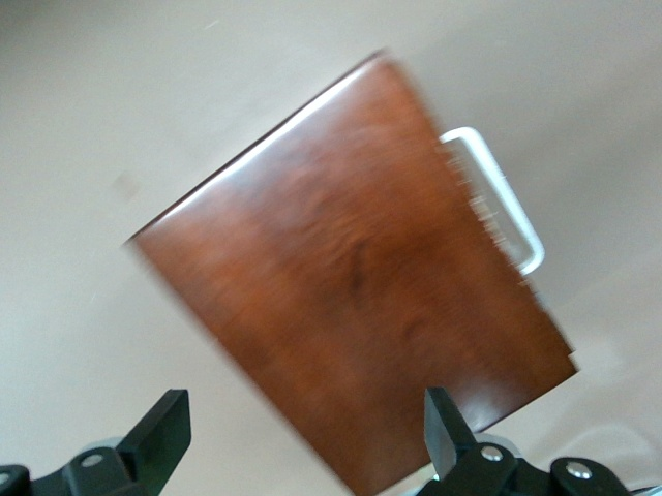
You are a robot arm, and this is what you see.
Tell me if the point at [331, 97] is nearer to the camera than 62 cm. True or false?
True

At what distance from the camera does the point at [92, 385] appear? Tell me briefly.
The camera is separated from the point at [92, 385] by 59.2 cm.

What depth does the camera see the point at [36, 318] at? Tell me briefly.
The point at [36, 318] appears at a camera distance of 56.3 cm.

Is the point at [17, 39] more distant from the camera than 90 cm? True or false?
False

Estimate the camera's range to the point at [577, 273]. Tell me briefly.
Measured from the camera, the point at [577, 273] is 57.7 cm away.

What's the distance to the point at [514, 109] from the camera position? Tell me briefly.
The point at [514, 109] is at a depth of 51.8 cm.

